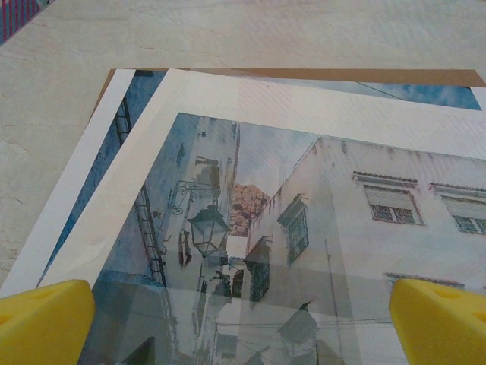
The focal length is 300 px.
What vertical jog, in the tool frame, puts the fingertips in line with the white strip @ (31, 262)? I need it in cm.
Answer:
2.9 centimetres down.
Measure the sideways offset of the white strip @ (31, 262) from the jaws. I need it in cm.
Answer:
10.6 centimetres to the left.
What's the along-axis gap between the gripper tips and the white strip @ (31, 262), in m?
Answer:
0.049 metres.
